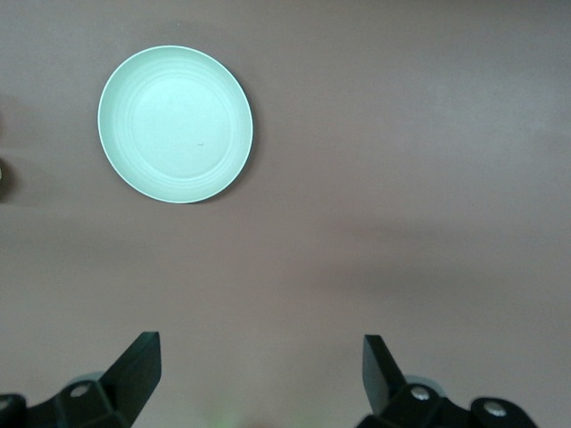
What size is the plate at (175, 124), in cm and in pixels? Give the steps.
Physical span ≈ 22.7 cm
Edge pixels: (175, 46), (175, 202)
Apparent span = 202 − 46 = 156 px
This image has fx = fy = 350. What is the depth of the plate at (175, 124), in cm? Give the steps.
Depth = focal length × physical span / apparent span = 350 × 22.7 / 156 = 50.9 cm
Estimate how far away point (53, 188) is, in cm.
54.7
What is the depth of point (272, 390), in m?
0.634
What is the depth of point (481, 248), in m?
0.584
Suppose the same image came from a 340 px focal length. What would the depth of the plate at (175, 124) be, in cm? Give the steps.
Depth = focal length × physical span / apparent span = 340 × 22.7 / 156 = 49.5 cm
